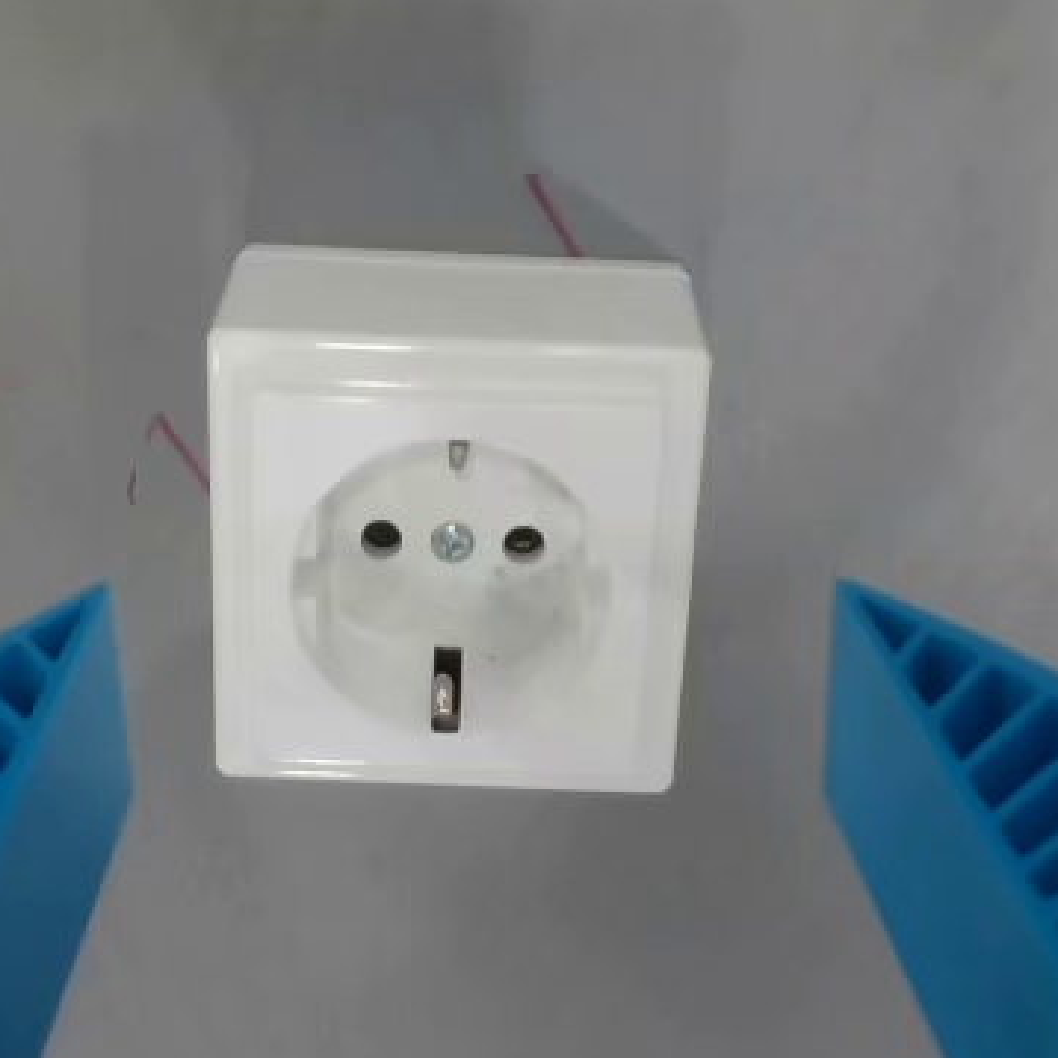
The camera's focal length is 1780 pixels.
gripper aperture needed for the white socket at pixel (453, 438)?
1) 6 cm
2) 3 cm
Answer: 1
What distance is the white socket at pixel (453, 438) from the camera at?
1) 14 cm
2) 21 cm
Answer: 2
